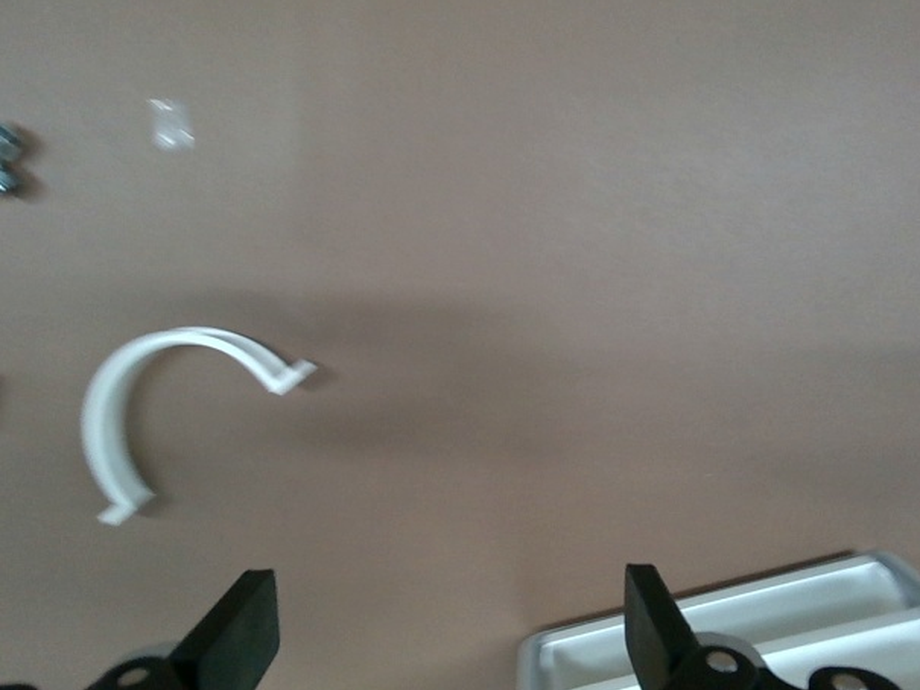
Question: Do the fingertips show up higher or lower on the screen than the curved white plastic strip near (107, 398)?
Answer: lower

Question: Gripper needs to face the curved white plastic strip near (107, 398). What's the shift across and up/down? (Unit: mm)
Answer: left: 273 millimetres, up: 7 millimetres

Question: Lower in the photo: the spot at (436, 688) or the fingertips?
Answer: the spot at (436, 688)

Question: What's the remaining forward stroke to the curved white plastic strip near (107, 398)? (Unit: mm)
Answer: 267 millimetres

